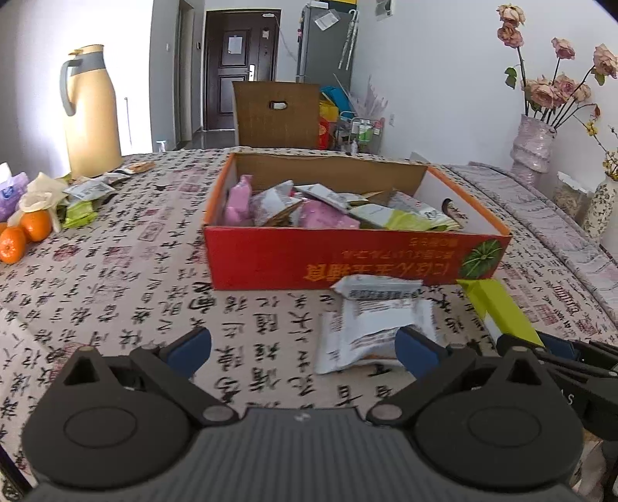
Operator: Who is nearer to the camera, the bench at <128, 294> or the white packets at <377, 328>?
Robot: The white packets.
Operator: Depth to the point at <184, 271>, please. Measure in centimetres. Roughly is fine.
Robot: 28 centimetres.
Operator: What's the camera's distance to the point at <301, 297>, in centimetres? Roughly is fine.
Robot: 26 centimetres.
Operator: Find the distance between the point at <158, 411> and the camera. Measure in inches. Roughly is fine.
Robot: 2 inches.
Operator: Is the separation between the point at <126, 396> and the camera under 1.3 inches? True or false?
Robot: False.
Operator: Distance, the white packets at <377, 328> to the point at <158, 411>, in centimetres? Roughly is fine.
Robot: 16 centimetres.
